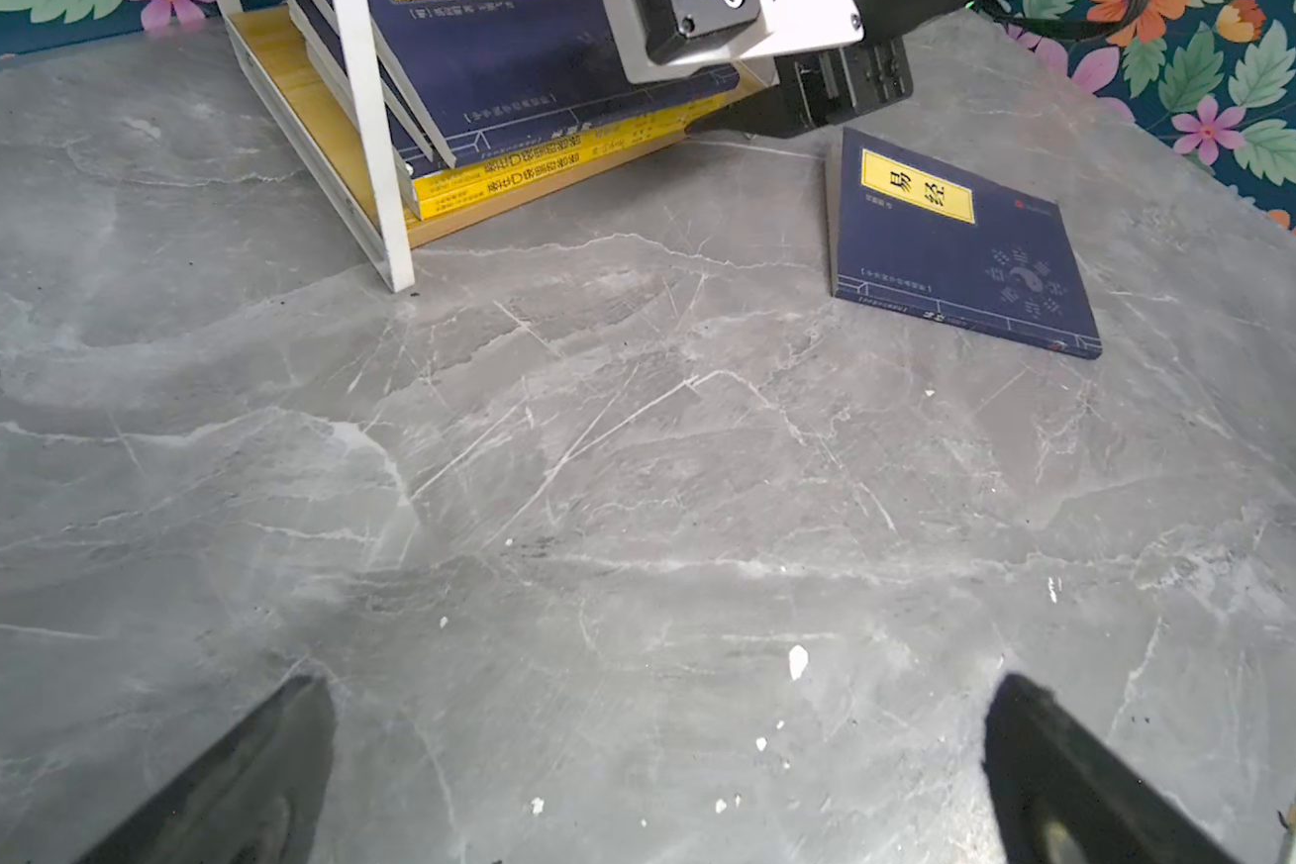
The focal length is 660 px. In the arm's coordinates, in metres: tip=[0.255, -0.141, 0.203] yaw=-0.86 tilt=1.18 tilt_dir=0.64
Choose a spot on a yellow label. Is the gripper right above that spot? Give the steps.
Yellow label: at (888, 177)
Spot straight below the gripper: (559, 853)
Gap right in the image ≈ 0.199 m
Gap up in the image ≈ 0.366 m
Image right, in the arm's axes = (cos(yaw), sin(yaw)) = (cos(-0.86), sin(-0.86)) = (0.652, -0.758)
Image up, in the arm's axes = (-sin(yaw), cos(yaw)) = (0.758, 0.652)
Move = gap right · image right + gap up · image up = 0.199 · (0.652, -0.758) + 0.366 · (0.758, 0.652) = (0.407, 0.088) m
Target = tip + move = (0.255, -0.141) + (0.407, 0.088) = (0.662, -0.053) m
Distance to move = √(0.407² + 0.088²) = 0.416 m
Lined up (within 0.02 m)? 0.416 ≥ 0.02, so no
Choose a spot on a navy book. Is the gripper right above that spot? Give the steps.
Navy book: at (947, 247)
Spot straight below the gripper: (559, 853)
Gap right in the image ≈ 0.237 m
Gap up in the image ≈ 0.318 m
Image right, in the arm's axes = (cos(yaw), sin(yaw)) = (cos(-0.86), sin(-0.86)) = (0.652, -0.758)
Image up, in the arm's axes = (-sin(yaw), cos(yaw)) = (0.758, 0.652)
Move = gap right · image right + gap up · image up = 0.237 · (0.652, -0.758) + 0.318 · (0.758, 0.652) = (0.396, 0.028) m
Target = tip + move = (0.255, -0.141) + (0.396, 0.028) = (0.651, -0.113) m
Distance to move = √(0.396² + 0.028²) = 0.397 m
Lined up (within 0.02 m)? 0.397 ≥ 0.02, so no
